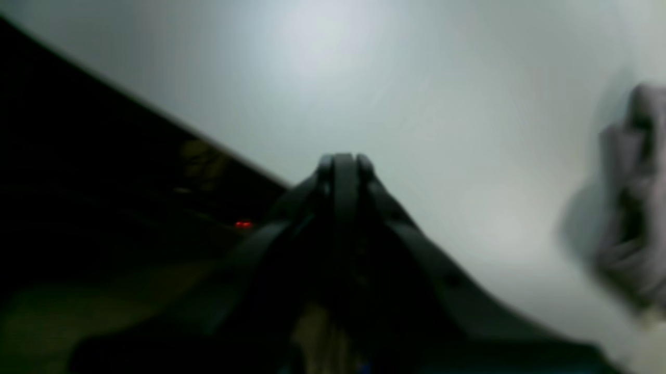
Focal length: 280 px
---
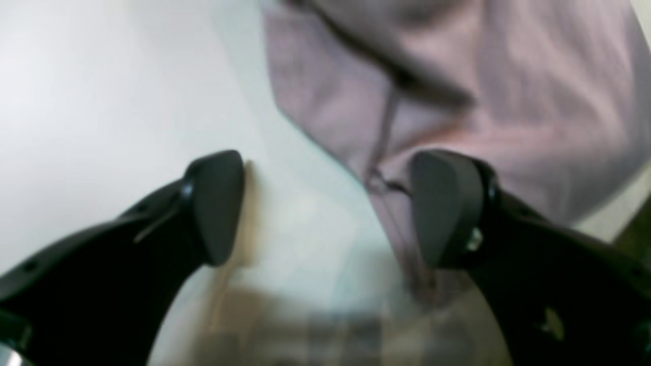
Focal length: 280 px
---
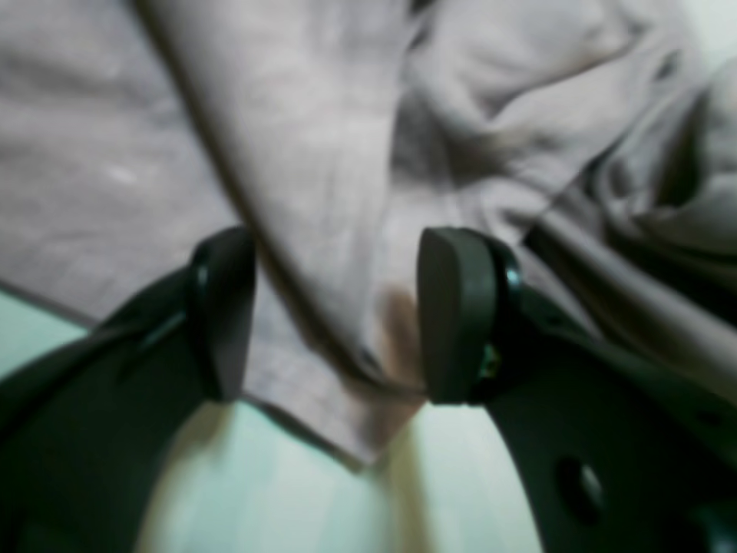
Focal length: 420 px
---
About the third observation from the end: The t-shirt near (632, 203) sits 26.7 cm from the camera.
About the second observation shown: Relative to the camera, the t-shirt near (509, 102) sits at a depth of 12.2 cm.
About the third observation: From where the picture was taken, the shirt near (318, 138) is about 14.0 cm away.
